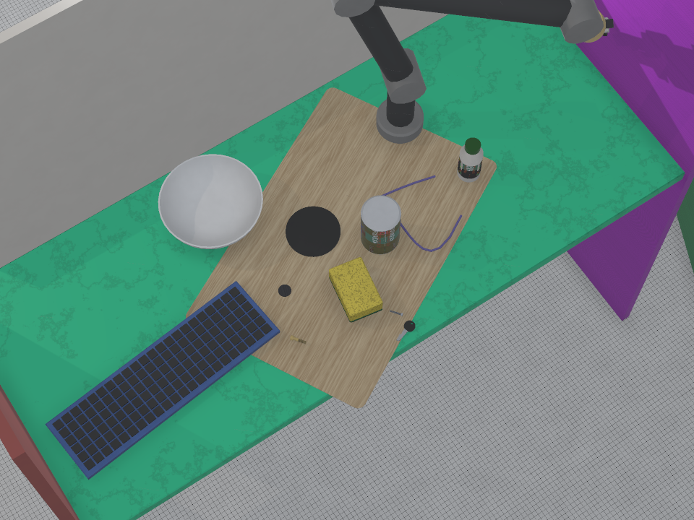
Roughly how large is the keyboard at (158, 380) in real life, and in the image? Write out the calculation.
True size ≈ 43.2 cm
Opposite edges: (67, 451), (257, 305)
Apparent size = √((257 - 67)² + (451 - 305)²) = 240 px
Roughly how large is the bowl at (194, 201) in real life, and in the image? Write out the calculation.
True size ≈ 19.6 cm
Opposite edges: (158, 201), (262, 201)
Apparent size = 262 - 158 = 104 px
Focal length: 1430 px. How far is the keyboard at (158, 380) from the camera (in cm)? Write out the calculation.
Depth = focal length · true size / apparent size = 1430 · 43.2 / 240 = 257.4 cm
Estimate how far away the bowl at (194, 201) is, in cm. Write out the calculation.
Depth = focal length · true size / apparent size = 1430 · 19.6 / 104 = 269.5 cm
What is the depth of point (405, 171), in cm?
277.7
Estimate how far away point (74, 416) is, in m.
2.56
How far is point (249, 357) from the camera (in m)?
2.62
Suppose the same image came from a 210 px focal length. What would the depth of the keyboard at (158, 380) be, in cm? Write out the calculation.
Depth = focal length · true size / apparent size = 210 · 43.2 / 240 = 37.8 cm
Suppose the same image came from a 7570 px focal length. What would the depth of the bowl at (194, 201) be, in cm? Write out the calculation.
Depth = focal length · true size / apparent size = 7570 · 19.6 / 104 = 1426.7 cm
